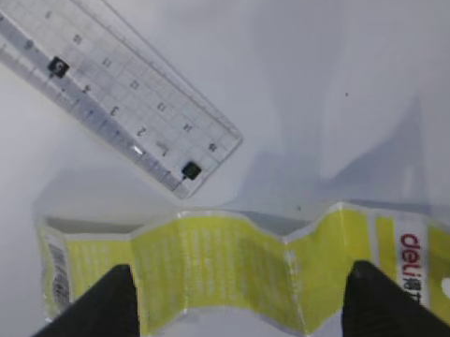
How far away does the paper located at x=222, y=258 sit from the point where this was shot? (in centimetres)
15.4 centimeters.

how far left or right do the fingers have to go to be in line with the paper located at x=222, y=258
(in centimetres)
0.5 centimeters to the left.

